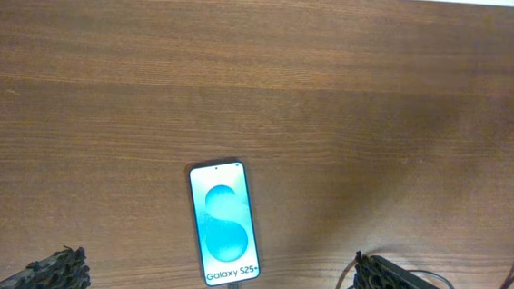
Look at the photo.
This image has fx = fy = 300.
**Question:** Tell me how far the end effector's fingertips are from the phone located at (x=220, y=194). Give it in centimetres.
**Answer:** 29.8 centimetres

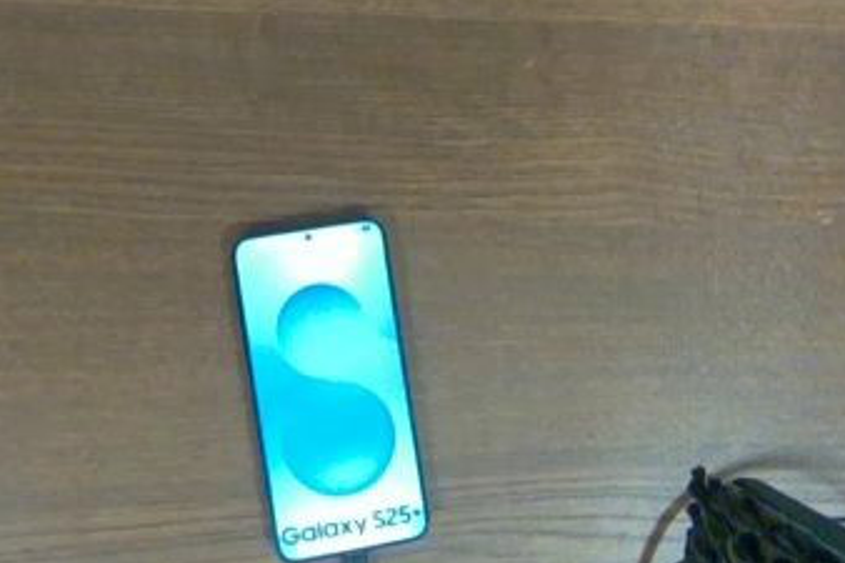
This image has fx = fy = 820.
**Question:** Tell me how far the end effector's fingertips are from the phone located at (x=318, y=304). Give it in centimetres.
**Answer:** 29.8 centimetres

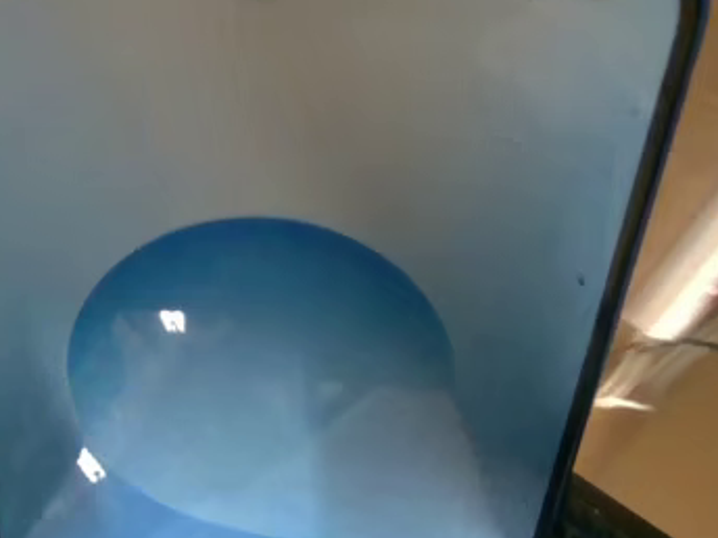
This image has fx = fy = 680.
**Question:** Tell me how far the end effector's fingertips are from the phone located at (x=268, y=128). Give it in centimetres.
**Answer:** 5.6 centimetres

